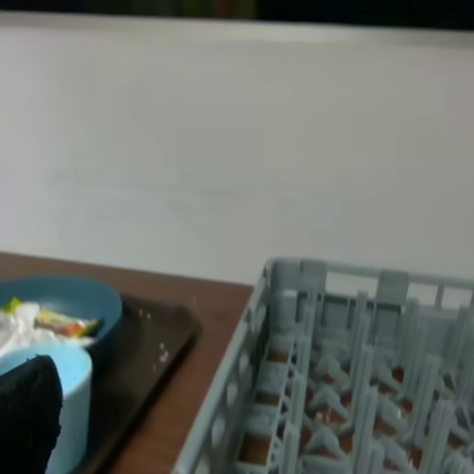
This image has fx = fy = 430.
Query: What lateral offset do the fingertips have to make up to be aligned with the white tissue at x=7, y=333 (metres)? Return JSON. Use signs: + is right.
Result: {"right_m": -0.260}
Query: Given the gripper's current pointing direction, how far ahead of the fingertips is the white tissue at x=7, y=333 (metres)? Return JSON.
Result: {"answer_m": 0.275}
